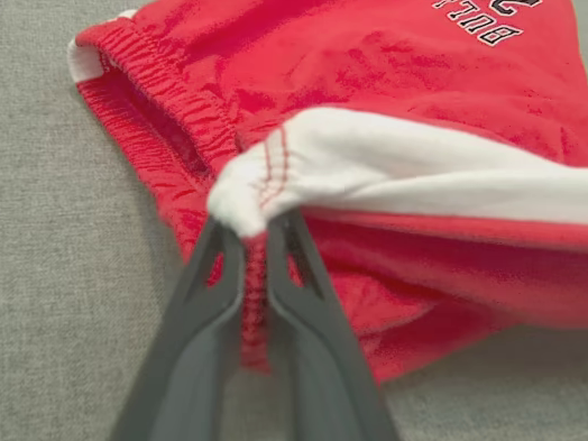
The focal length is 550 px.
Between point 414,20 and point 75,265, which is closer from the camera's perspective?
point 75,265

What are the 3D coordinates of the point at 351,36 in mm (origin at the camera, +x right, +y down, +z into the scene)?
(27, -85, 253)

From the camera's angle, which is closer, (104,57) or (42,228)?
(42,228)

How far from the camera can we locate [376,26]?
27.1 cm

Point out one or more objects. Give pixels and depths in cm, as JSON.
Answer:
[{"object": "garment", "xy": [416, 82], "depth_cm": 25.3}]

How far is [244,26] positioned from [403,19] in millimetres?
104

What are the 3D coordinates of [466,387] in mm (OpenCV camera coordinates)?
(53, 51, 178)

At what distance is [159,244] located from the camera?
17.6 cm

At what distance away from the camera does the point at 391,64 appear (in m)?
0.250

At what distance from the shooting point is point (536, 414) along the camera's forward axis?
0.180 metres

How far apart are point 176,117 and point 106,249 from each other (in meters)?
0.050

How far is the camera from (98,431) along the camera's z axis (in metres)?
0.139

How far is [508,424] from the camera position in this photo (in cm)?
17.5

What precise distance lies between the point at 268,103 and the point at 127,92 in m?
0.055

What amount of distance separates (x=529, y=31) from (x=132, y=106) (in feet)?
0.767

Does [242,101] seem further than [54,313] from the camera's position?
Yes

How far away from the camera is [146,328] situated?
158 millimetres

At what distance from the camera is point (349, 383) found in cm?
6.8
